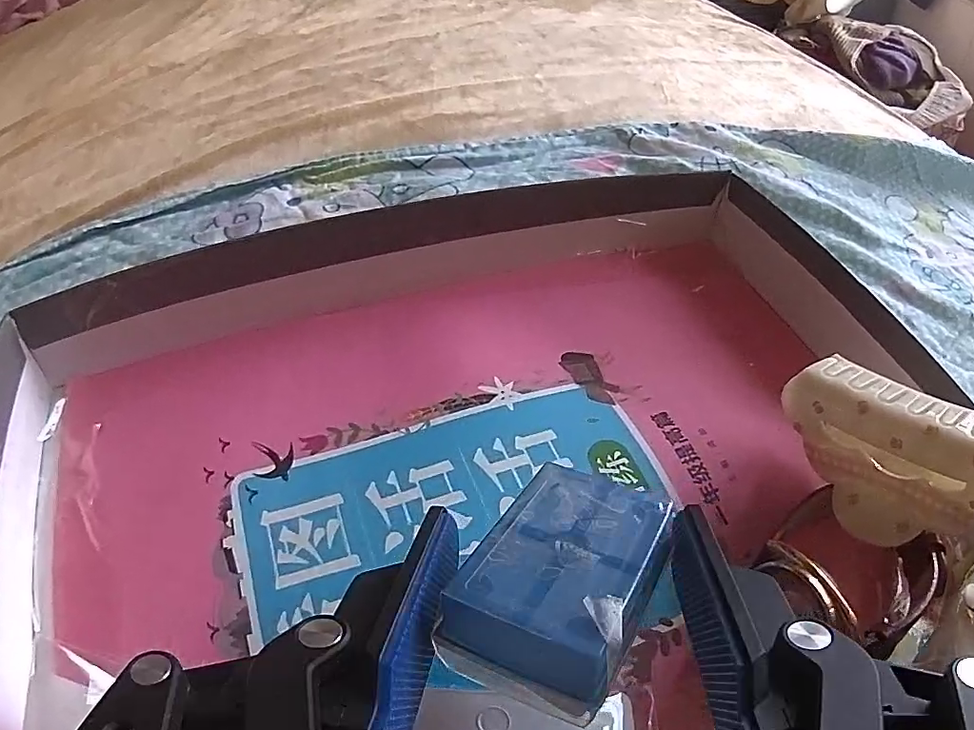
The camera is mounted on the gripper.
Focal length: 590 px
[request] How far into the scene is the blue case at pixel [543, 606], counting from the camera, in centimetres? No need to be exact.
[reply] Around 9 centimetres
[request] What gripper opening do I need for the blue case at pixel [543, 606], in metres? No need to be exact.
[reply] Around 0.03 metres
